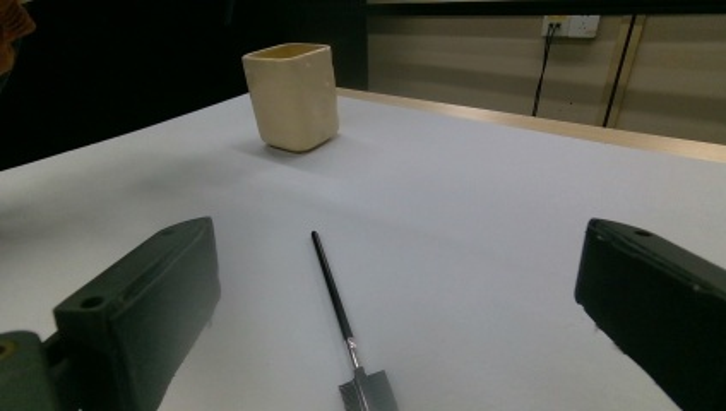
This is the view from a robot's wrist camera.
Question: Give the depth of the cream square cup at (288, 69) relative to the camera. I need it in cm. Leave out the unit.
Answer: 38.9

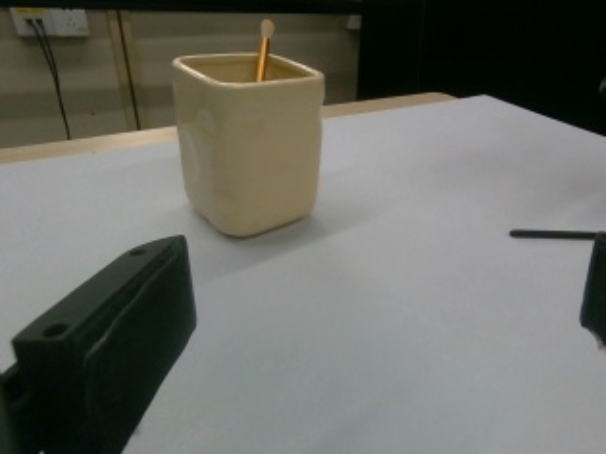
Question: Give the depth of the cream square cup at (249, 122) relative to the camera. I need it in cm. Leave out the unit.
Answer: 24.8

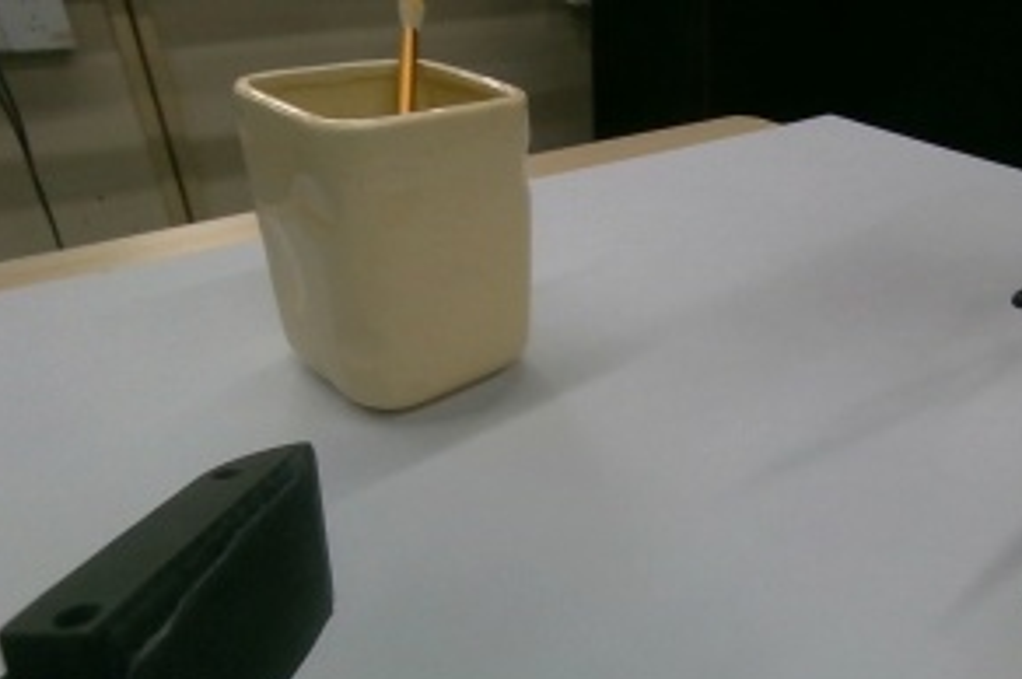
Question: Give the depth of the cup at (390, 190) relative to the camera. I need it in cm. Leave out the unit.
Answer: 23.8

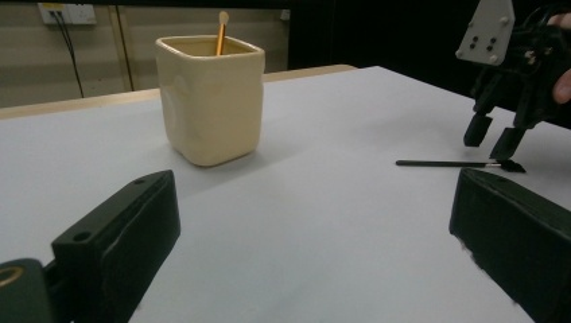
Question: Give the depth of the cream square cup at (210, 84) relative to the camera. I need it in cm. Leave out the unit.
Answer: 24.4

